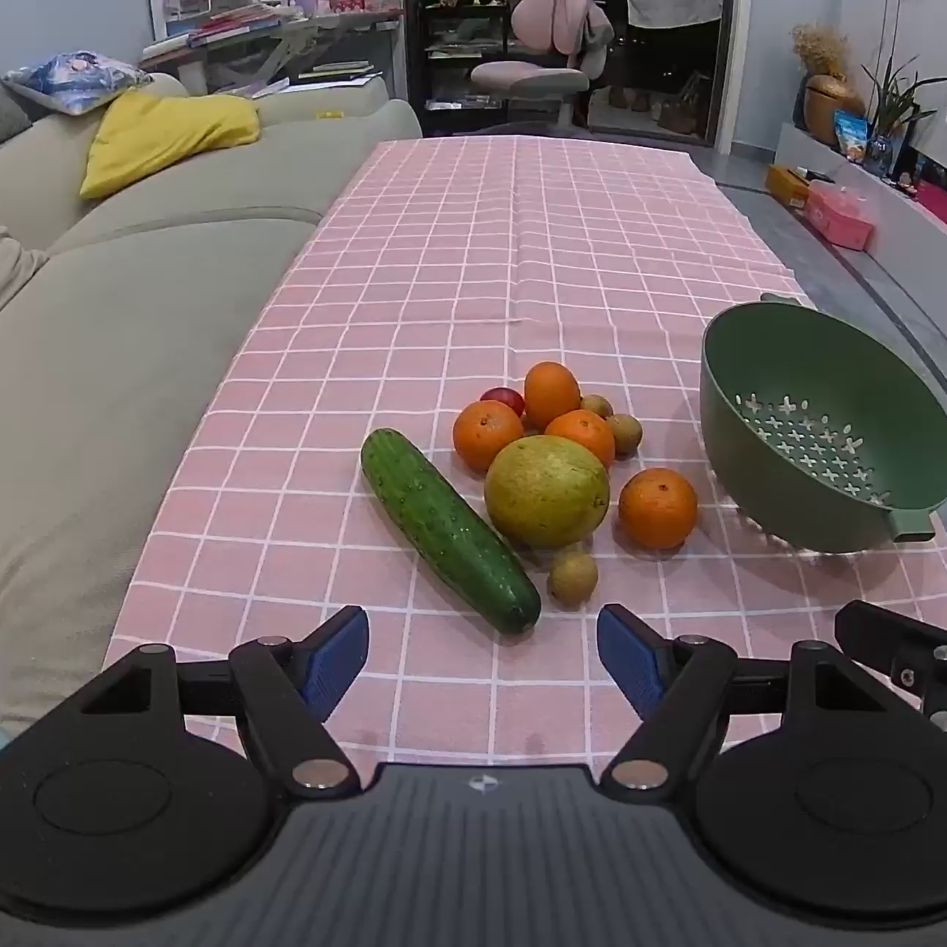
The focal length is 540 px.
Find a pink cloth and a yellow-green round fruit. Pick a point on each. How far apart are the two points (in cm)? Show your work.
Pink cloth: pixel (469, 261), depth ≈ 53.4 cm
Yellow-green round fruit: pixel (545, 488), depth ≈ 26.4 cm
Difference across the image ≈ 24.0 cm
Depth difference = 53.4 - 26.4 = 27.0 cm
Total distance = √(difference across the image² + depth difference²) = √(24.0² + 27.0²) = 36.1 cm
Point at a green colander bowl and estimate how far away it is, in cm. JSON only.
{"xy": [829, 442], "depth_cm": 36.3}
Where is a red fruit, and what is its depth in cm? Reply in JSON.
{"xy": [509, 395], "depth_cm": 35.9}
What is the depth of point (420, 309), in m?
0.471
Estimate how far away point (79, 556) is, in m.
0.312
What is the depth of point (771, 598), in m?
0.282
